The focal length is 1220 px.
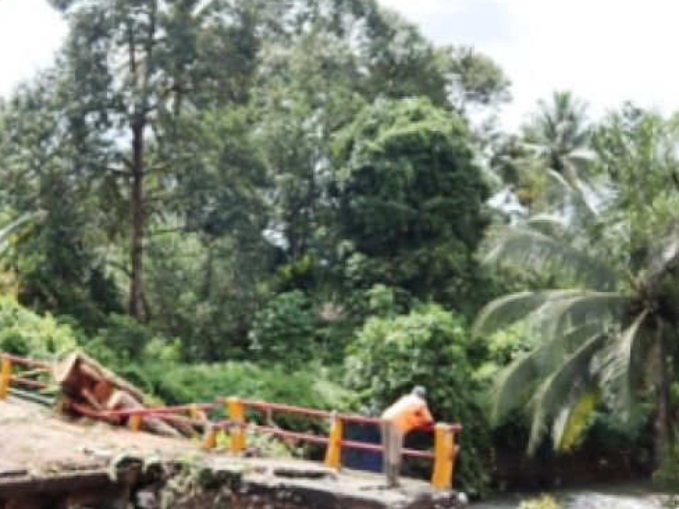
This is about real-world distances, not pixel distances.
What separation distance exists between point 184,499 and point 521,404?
14.9 metres

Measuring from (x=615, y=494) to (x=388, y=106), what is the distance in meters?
10.5

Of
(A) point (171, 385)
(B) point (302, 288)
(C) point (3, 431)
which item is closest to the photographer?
(C) point (3, 431)

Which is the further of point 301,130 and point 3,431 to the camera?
point 301,130

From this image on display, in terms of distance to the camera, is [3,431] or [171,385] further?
[171,385]

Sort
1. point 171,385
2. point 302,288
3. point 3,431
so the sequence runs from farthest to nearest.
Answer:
point 302,288 > point 171,385 > point 3,431

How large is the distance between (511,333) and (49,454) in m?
17.5

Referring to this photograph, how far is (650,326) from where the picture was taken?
22466 millimetres

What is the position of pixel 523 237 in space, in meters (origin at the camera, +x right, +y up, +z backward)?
(3.49, 0.31, -23.57)

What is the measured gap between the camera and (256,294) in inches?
1135

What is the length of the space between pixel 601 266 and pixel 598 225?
0.85 m

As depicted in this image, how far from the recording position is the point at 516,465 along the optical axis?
28986mm

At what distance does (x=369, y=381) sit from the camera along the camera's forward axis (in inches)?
1031

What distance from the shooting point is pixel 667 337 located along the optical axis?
883 inches

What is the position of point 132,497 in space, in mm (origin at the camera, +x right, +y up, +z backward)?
(-2176, -2552, -12607)

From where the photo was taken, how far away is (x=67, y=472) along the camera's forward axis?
12.0 m

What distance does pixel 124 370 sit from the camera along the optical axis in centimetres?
2529

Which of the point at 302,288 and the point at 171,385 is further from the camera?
the point at 302,288

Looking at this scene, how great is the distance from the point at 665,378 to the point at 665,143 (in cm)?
450

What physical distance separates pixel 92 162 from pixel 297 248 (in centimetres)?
615

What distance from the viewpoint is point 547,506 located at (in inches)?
751

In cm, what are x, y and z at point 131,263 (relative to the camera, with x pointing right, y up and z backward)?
(-494, -22, -2885)

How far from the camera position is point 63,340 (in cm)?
2414
